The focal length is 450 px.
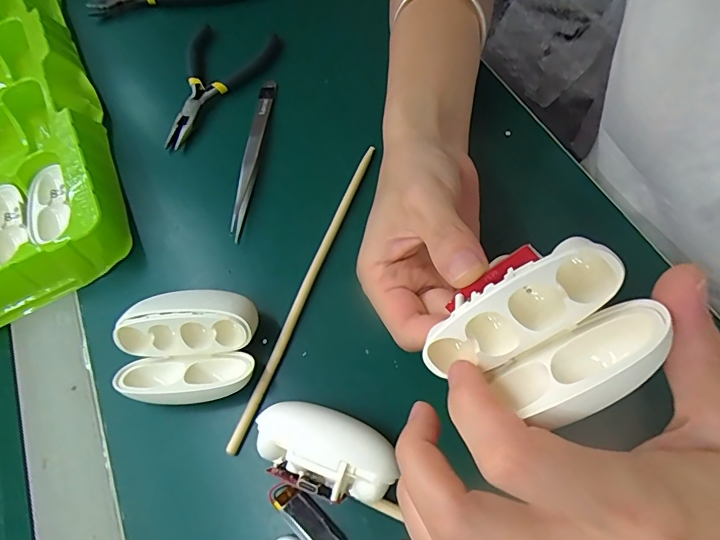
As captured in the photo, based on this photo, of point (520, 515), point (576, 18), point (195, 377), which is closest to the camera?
point (520, 515)

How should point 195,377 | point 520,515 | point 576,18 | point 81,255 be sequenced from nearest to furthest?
point 520,515 < point 195,377 < point 81,255 < point 576,18

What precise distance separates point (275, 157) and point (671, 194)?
0.232m

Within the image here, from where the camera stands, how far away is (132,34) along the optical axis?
399 millimetres

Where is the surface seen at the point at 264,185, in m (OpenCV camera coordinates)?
(-0.062, -0.055, 0.290)

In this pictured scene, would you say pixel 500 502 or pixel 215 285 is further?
pixel 215 285

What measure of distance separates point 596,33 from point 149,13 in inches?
33.17

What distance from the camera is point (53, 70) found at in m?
0.315

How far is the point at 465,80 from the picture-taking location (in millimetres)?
264

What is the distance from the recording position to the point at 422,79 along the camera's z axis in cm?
25.0

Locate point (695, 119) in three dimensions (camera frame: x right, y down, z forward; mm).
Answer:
(149, -67, 200)

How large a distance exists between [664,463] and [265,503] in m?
0.163

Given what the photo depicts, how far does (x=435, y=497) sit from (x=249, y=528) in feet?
0.396

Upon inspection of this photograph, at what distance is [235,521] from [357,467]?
0.069m

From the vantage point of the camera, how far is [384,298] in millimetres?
191

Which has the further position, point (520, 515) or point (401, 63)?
point (401, 63)

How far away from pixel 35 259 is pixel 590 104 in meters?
1.027

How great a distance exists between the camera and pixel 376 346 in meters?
0.233

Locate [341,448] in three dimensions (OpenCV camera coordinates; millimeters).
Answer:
(-8, 76, 191)

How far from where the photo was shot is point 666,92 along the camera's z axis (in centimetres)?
20.1

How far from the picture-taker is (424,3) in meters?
0.273

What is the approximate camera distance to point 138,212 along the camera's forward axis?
282 millimetres

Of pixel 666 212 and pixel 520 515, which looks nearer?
pixel 520 515
